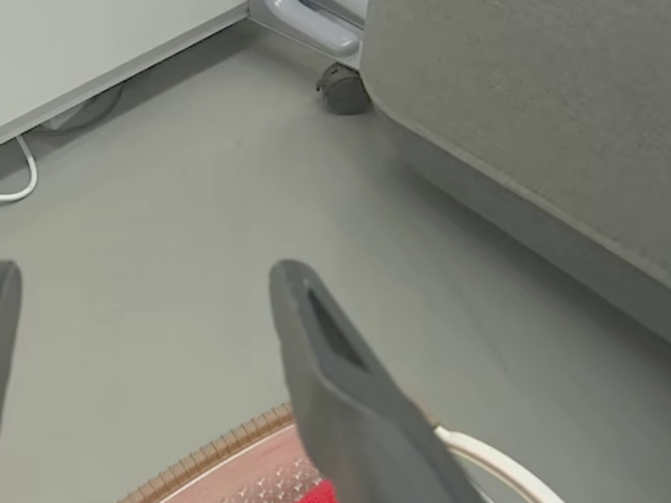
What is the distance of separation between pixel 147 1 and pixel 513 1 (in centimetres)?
40.1

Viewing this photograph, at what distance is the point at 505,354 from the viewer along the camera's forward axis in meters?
0.589

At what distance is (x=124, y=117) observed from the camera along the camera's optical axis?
0.765 m

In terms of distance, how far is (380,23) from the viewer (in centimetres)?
56.4

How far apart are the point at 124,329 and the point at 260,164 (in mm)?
251

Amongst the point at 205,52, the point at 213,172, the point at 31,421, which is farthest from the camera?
the point at 205,52

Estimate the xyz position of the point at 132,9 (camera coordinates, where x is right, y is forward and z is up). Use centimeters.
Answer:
(-21.5, 67.2, 26.4)

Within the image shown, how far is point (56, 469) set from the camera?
48.5 cm

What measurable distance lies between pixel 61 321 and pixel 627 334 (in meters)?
0.486

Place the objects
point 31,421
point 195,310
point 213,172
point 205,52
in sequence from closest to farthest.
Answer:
point 31,421
point 195,310
point 213,172
point 205,52

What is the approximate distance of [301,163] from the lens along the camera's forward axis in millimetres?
727

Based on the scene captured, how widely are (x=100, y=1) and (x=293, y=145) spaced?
0.860 ft

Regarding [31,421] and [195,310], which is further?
[195,310]

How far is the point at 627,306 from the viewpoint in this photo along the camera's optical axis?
543 mm

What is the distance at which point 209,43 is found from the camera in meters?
0.871

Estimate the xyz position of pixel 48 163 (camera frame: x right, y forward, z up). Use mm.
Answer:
(-329, 708, 104)

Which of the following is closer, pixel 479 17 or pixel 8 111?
pixel 479 17

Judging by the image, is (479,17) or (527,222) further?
(527,222)

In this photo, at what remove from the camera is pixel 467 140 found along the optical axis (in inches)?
21.53

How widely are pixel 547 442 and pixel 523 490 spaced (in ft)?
0.725

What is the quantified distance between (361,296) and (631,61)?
0.285 metres

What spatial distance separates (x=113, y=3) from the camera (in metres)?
0.650

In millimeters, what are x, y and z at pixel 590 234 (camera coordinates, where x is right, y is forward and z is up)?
(173, 509, 12)
